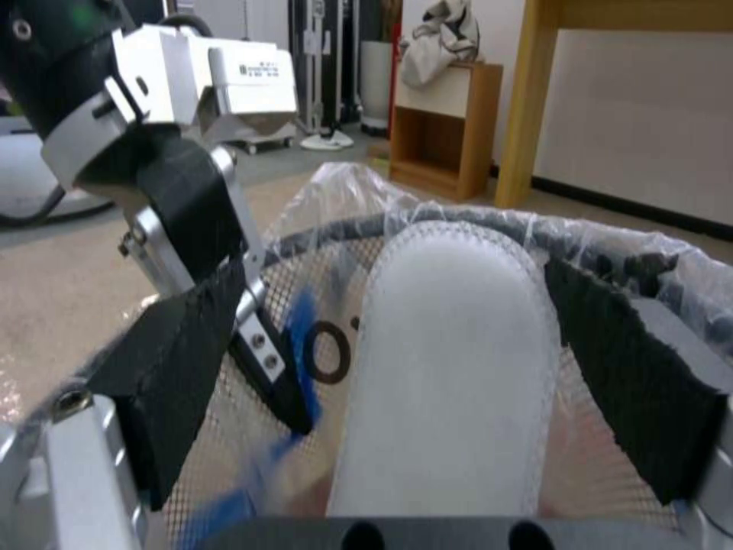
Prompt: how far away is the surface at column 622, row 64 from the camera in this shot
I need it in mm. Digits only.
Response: 1649

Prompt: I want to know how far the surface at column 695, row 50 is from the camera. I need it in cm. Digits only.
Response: 149.7

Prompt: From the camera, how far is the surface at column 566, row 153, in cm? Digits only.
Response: 184.5

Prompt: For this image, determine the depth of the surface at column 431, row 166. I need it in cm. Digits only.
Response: 185.0

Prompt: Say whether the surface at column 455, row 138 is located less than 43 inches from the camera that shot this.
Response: no

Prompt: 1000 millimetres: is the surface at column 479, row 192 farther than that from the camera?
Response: yes

